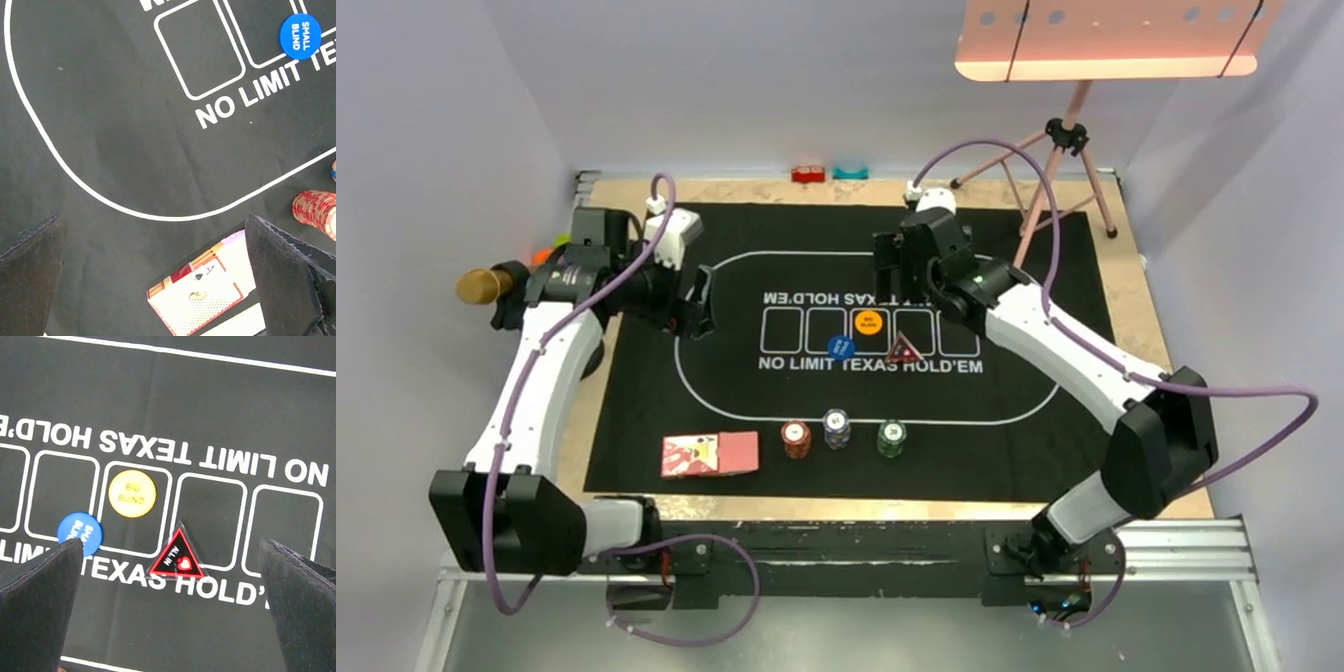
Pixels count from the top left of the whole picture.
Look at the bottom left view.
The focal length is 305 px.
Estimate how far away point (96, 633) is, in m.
0.33
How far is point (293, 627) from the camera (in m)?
0.11
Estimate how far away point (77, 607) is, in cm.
32.7
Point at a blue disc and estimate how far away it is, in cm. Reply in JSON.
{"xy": [80, 530], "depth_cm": 32.3}
